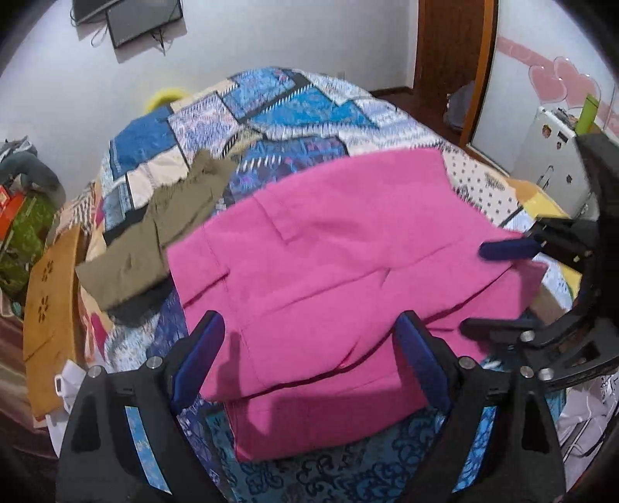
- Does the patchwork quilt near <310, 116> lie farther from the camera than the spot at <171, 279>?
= yes
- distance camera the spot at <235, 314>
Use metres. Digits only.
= 0.145
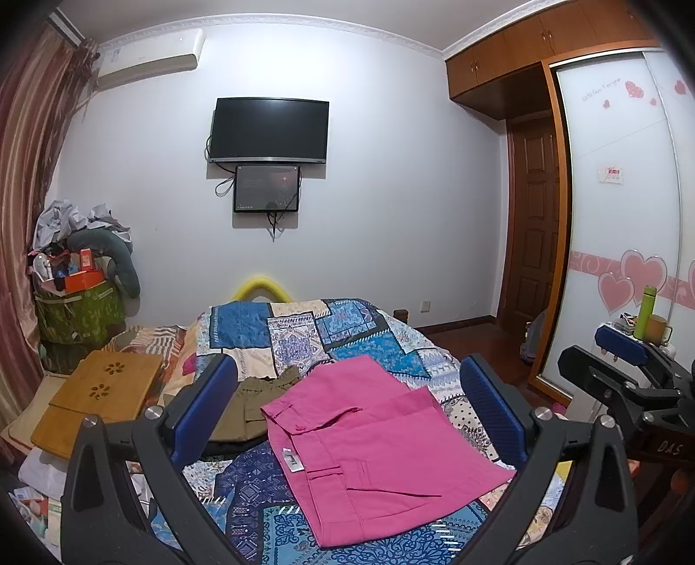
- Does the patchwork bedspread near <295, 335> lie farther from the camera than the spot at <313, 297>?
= no
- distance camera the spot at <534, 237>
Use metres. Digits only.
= 1.884
